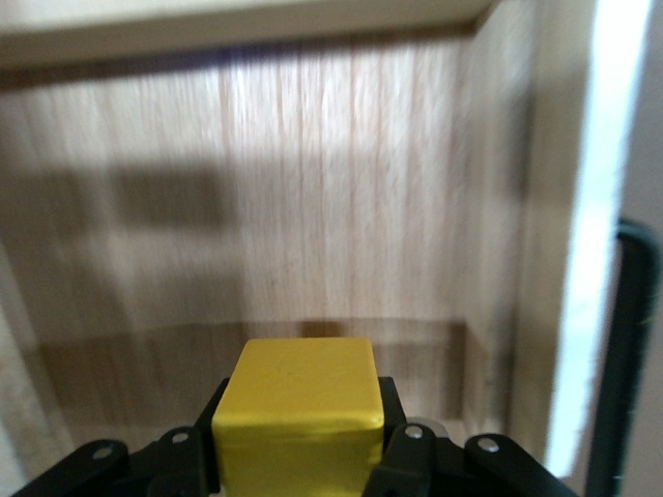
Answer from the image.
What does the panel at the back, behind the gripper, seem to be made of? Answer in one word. Wood
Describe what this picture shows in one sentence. A black gripper holds a shiny yellow block in front of an open wooden compartment, with a dark curved bar off to the right.
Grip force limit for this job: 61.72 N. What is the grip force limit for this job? The grip force limit is 61.72 N.
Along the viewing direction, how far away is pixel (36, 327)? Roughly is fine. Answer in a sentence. That's 20 centimeters.
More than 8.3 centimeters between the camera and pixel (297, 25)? Yes
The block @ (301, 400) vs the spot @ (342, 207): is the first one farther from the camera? No
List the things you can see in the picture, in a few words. Yellow block, black gripper fingers, wooden compartment, dark curved bar
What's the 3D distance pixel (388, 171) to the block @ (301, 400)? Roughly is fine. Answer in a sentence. It comes to 9 centimeters.
